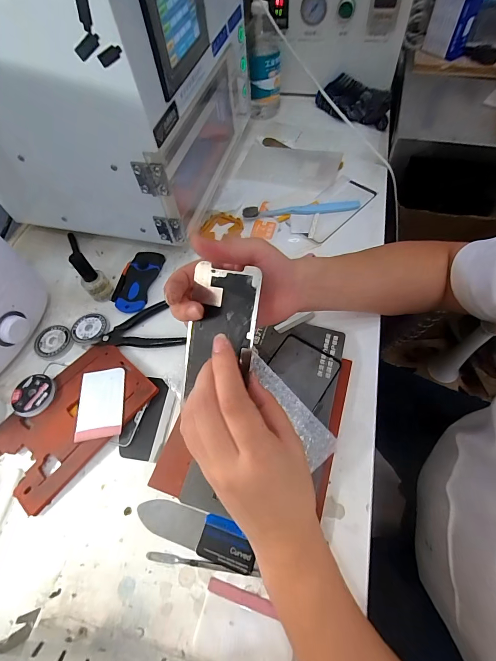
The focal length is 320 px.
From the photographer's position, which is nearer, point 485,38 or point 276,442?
point 276,442

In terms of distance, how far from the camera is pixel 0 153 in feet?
1.297

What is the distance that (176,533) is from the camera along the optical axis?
0.313 metres

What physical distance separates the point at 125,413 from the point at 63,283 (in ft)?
0.779

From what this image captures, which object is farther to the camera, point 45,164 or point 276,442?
point 45,164

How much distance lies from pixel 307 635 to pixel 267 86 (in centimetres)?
75.6

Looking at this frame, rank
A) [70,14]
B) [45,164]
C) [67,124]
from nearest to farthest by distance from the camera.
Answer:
[70,14]
[67,124]
[45,164]

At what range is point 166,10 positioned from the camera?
0.297 meters

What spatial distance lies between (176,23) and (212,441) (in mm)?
400

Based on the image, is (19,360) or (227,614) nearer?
(227,614)

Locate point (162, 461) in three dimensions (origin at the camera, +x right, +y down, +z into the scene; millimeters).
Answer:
(-89, 137, 344)

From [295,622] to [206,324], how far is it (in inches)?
8.59

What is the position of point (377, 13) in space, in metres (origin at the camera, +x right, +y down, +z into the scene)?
(0.214, -0.521, 0.517)

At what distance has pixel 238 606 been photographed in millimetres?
284

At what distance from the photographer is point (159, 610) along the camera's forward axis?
0.286 m

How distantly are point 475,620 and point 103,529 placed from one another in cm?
33.2

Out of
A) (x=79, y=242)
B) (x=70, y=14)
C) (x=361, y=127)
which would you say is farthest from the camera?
(x=361, y=127)

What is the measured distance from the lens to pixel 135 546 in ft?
1.019

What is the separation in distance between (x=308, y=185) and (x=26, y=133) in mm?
390

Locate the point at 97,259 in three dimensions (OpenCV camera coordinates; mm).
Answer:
(-232, -111, 500)

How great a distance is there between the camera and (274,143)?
59.4 centimetres

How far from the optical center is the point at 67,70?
287mm

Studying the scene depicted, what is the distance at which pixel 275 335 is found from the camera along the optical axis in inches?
15.62
